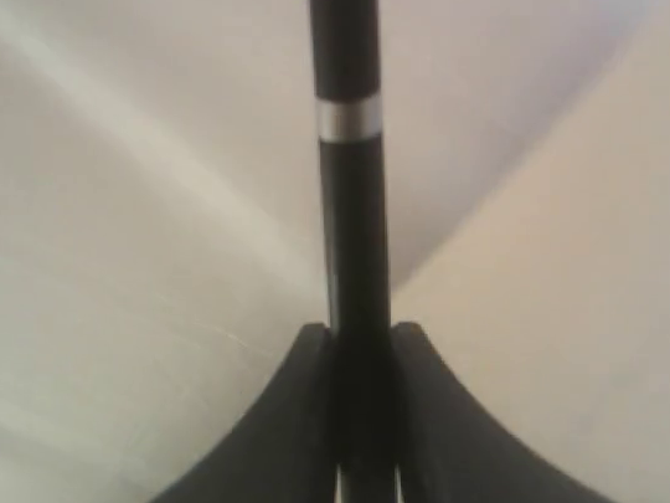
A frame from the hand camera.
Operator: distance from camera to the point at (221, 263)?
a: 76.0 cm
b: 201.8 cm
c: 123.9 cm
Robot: a
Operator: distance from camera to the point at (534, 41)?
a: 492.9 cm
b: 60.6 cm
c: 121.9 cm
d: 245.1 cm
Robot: b
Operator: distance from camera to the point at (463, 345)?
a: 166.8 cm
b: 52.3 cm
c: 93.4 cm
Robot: b
